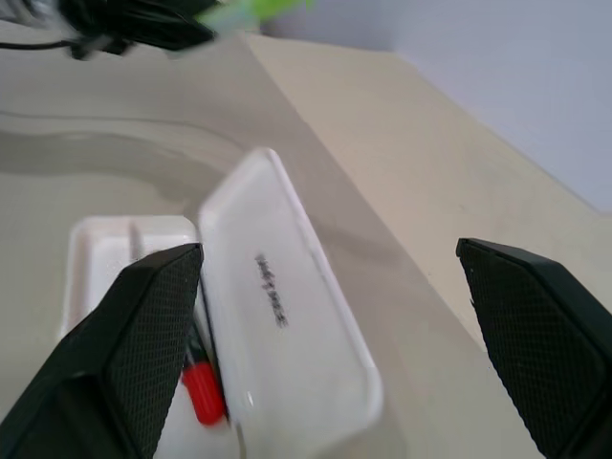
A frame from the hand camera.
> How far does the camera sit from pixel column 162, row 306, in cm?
7.3cm
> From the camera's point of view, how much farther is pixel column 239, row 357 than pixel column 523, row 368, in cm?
16.5cm
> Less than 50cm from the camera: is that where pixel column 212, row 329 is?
yes
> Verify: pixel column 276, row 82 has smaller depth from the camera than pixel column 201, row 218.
no
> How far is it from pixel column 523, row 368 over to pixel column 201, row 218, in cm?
25.6cm
